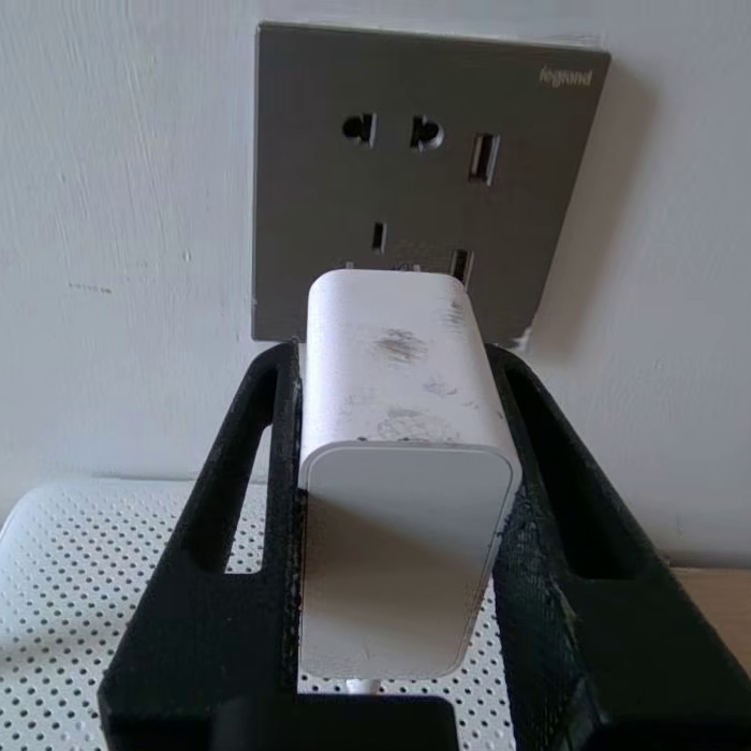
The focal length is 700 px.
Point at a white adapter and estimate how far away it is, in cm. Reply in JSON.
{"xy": [405, 471], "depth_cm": 8.5}
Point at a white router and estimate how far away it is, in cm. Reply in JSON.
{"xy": [47, 600], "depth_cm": 22.0}
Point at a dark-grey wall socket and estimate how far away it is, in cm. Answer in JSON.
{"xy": [428, 161], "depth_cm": 17.6}
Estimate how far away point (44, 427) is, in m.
0.24
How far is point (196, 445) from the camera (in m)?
0.25
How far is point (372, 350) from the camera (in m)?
0.09
